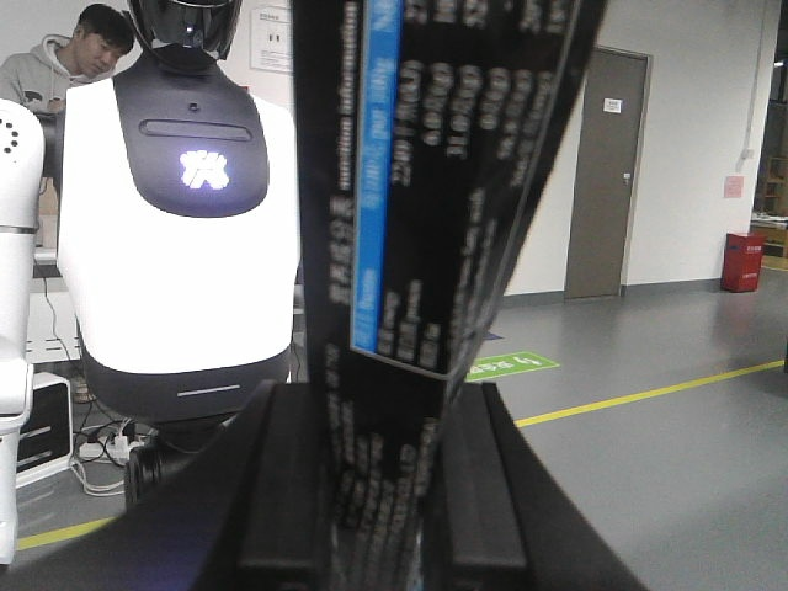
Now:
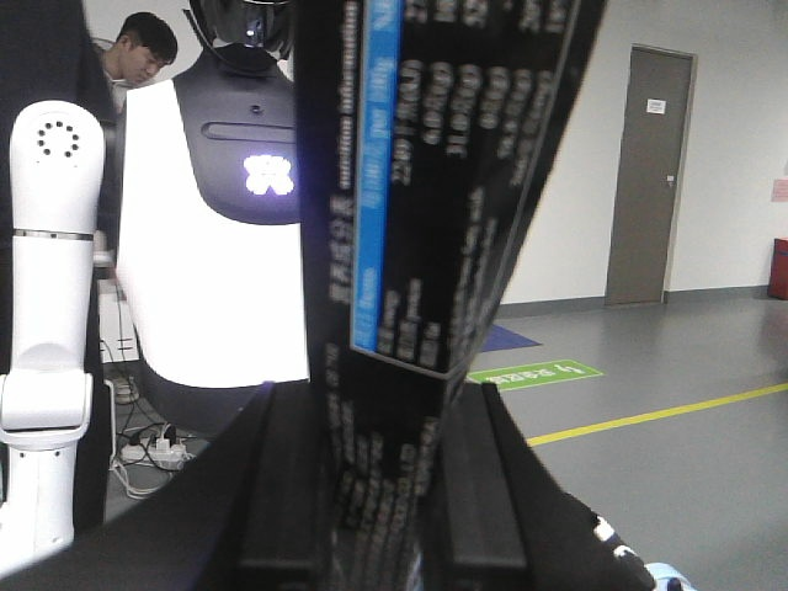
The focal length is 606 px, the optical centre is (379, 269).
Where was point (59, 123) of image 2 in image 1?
[0, 120]
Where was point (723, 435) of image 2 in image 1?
[671, 421]
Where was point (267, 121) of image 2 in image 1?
[205, 118]
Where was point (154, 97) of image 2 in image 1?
[94, 95]
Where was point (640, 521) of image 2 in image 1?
[589, 504]
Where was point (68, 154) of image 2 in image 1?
[7, 150]
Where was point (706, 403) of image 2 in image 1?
[657, 391]
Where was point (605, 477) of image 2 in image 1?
[557, 463]
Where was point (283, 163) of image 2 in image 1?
[219, 158]
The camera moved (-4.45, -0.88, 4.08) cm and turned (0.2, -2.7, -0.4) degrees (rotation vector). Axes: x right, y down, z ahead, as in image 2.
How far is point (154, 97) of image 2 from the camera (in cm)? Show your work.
In image 1: (94, 95)
Lens distortion: small
With the camera's turn undone = (94, 95) rotated by (-0.2, 2.7, 0.4) degrees = (130, 99)
Disparity in x = 130 - 154 = -24 px
Pixels from centre = 130 - 379 = -249 px
Depth = (focal length * move right - pixels from centre * move ahead) / disparity = (606 * (-4.45) - (-249) * 4.08) / (-24) = (-2696.7 - (-1015.92)) / (-24) = -1680.78 / (-24) = 70.0 cm
